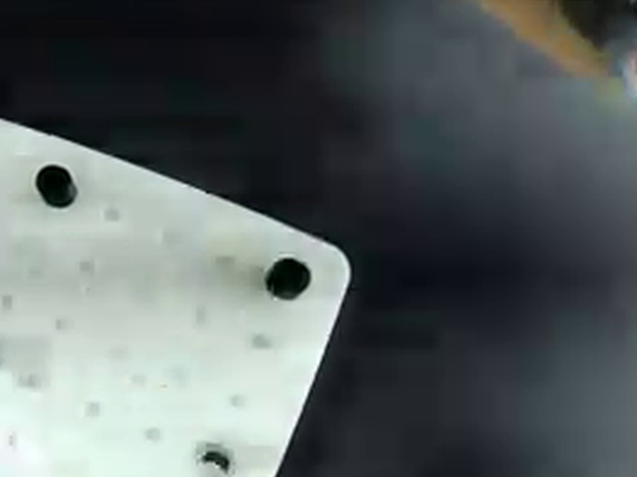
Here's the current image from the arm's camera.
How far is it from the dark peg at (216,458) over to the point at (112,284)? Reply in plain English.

Between the dark peg at (216,458) and the point at (112,284), the distance is 6.3 cm.

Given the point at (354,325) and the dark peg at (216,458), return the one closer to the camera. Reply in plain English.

Looking at the point at (354,325) and the dark peg at (216,458), the camera sits closer to the dark peg at (216,458).

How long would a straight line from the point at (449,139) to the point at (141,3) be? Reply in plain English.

The Euclidean distance from the point at (449,139) to the point at (141,3) measures 14.3 cm.

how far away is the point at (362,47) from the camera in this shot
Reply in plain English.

The distance from the camera to the point at (362,47) comes out to 22.0 cm.

